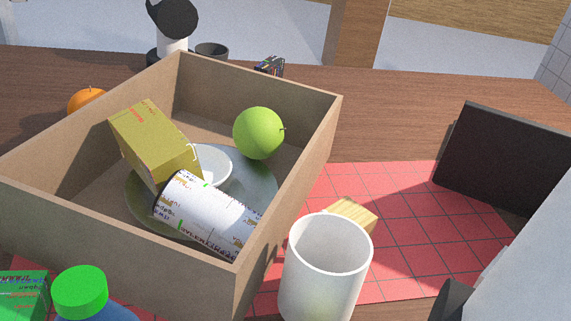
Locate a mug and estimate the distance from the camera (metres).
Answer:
(327, 253), 0.541 metres

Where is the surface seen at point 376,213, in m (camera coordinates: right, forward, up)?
(0.138, 0.679, -0.080)

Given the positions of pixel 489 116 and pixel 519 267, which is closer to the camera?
pixel 519 267

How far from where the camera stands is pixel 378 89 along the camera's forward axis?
1.033 meters

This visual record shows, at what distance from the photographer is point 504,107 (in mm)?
1041

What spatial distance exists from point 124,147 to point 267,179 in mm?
210

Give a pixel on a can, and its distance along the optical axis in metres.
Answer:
(205, 214), 0.511 metres

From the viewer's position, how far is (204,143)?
73.0cm

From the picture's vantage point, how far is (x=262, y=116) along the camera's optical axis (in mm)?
672

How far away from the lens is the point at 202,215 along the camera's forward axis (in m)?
0.511

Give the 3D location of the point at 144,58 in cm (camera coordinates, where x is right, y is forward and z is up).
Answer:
(-31.6, 100.3, 22.7)

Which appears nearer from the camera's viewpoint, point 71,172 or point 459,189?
point 71,172

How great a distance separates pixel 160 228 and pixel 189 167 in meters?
0.086

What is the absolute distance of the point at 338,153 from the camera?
798 millimetres

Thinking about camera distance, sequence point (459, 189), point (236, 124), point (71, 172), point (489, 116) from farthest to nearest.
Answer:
point (459, 189)
point (236, 124)
point (71, 172)
point (489, 116)

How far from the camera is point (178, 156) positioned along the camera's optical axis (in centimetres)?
55.3

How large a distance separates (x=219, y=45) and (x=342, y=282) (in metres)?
0.588

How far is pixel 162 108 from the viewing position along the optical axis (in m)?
0.777

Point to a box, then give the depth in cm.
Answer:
(153, 144), 56.5 cm

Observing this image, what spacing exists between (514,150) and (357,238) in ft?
0.850
